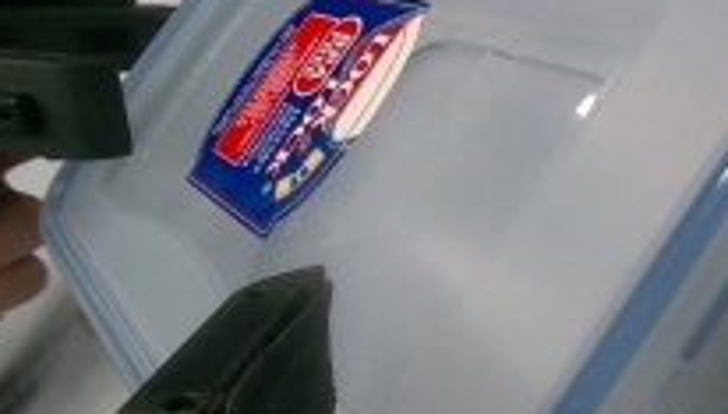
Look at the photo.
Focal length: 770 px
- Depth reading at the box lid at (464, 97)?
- 145 mm.
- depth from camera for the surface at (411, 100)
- 153 mm.
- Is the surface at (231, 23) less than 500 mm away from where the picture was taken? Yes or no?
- Yes.
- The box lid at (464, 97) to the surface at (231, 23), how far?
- 94 mm.
